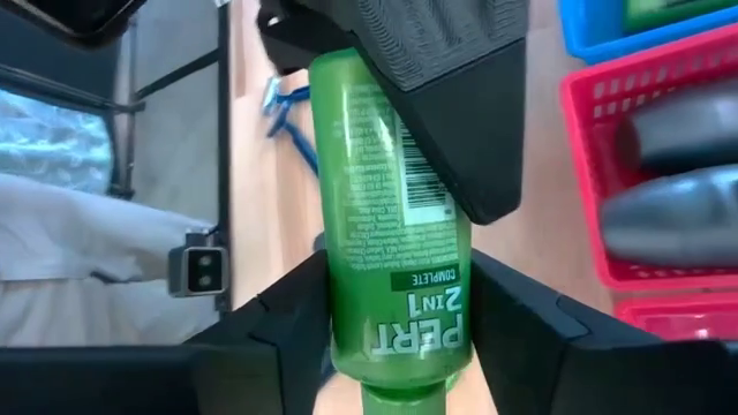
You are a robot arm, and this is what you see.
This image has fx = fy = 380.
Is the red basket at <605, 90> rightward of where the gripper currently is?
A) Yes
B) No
A
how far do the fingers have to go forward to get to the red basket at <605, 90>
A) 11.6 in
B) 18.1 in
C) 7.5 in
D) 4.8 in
D
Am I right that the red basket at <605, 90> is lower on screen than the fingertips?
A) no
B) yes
A
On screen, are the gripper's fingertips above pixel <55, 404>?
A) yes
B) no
A
